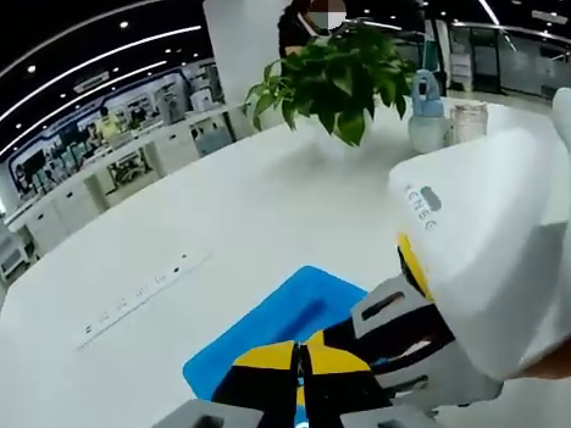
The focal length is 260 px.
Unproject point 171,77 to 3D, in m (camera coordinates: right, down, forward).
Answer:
(-2.269, -2.651, 4.180)

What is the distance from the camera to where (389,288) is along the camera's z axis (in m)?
0.129

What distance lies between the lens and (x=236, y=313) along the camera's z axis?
0.968 feet

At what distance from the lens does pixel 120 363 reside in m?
0.246

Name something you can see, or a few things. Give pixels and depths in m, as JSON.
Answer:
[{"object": "blue container", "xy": [264, 331], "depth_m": 0.238}, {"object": "potted plant", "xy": [339, 85], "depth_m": 0.407}]

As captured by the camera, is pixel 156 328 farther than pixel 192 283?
No

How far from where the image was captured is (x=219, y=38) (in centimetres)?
263.8

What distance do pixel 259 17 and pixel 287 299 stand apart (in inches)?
118.01

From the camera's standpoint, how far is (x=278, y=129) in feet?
3.393

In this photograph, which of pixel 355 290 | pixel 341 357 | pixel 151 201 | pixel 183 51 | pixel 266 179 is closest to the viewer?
pixel 341 357

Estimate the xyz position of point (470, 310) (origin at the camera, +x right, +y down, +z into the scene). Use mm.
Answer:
(39, 21, 42)

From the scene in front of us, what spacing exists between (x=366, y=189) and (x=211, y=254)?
306mm

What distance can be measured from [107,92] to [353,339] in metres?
5.423

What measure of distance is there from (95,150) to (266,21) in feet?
11.829

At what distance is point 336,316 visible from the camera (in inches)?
10.16

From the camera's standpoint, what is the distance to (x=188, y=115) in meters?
2.886

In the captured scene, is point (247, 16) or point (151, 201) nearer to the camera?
point (151, 201)

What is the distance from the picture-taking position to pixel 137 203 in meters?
0.711
